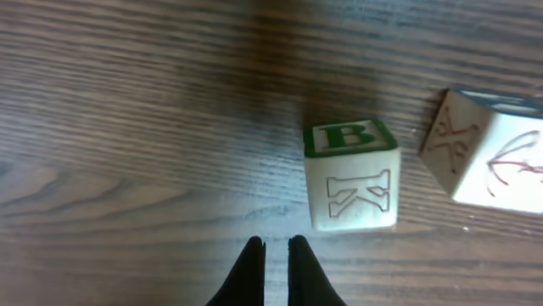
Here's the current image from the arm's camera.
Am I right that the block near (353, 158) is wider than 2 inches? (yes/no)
no
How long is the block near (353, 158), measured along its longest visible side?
around 1.6 inches
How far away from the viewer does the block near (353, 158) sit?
around 3.3 inches
